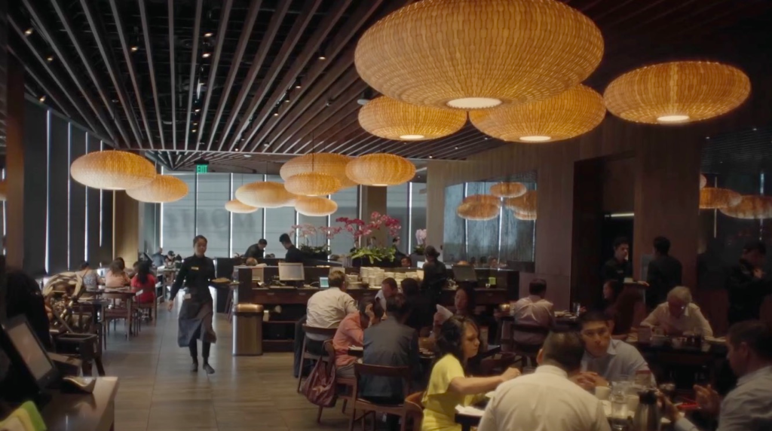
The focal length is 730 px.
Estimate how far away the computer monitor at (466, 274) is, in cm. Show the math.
Endpoints: (453, 273), (476, 273)
Real span ~ 35.9 cm
Apparent span = 476 - 453 = 23 px
Depth = focal length * real span / apparent span = 730 * 35.9 / 23 = 1139.4 cm
